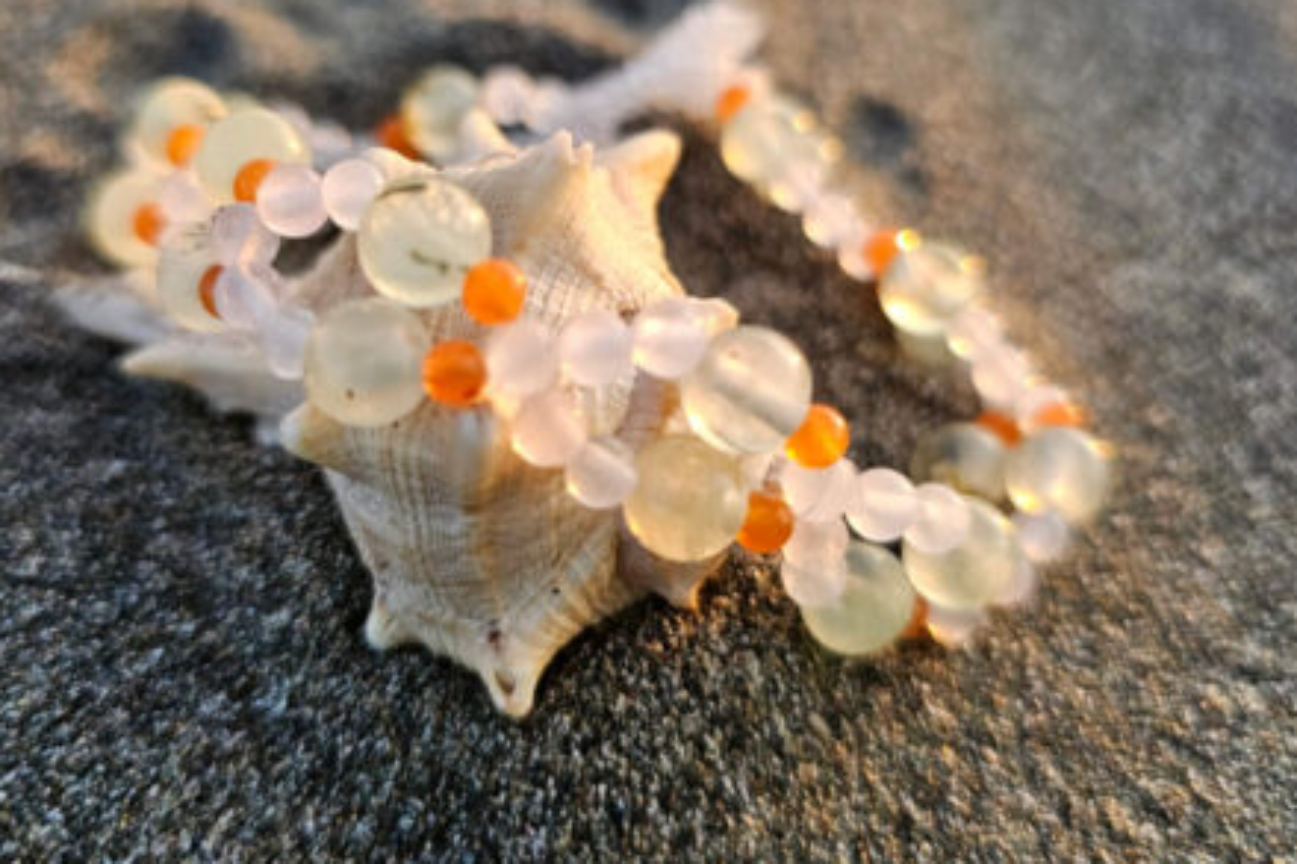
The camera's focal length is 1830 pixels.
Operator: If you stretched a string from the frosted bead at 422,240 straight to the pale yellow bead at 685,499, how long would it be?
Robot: 0.9 inches
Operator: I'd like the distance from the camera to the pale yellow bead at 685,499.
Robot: 4.4 inches
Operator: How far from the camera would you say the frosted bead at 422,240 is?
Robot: 4.3 inches
